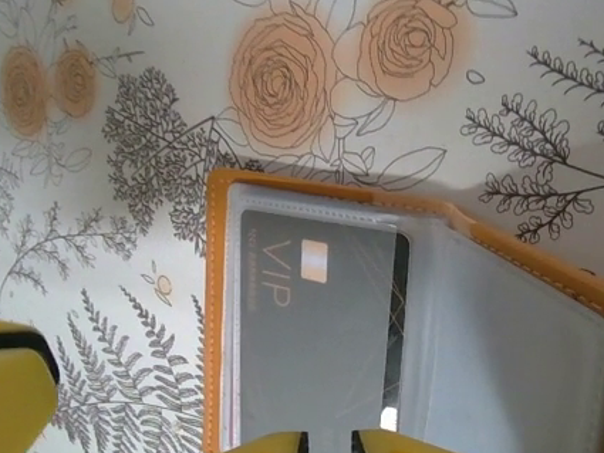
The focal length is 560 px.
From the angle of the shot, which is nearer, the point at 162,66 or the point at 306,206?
the point at 306,206

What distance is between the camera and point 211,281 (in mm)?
194

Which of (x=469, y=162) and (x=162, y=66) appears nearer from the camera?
(x=469, y=162)

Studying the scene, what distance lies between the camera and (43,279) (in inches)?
10.47

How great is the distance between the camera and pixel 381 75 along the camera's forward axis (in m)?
0.144

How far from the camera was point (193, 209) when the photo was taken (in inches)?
7.67

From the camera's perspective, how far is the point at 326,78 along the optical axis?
0.506 ft

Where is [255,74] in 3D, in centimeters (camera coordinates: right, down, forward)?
(-1.4, -4.6, 17.0)

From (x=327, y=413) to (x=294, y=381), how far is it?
0.048ft

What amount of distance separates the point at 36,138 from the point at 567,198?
0.728 ft

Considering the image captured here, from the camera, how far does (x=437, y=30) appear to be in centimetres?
13.3

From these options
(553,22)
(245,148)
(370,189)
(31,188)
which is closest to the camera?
(553,22)

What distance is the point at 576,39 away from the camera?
0.115m

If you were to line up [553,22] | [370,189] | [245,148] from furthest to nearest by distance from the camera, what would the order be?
[245,148]
[370,189]
[553,22]

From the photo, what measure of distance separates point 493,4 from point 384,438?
97 mm

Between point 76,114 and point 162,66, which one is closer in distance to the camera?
point 162,66

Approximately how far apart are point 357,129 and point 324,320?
0.055 meters

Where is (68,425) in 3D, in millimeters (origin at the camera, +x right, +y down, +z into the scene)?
(-115, 98, 273)

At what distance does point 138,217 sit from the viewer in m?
0.215

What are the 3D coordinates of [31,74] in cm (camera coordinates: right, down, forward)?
(-11.7, -6.6, 24.6)

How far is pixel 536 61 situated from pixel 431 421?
0.294 feet

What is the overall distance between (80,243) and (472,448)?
0.185 m

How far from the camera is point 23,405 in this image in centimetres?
11.5
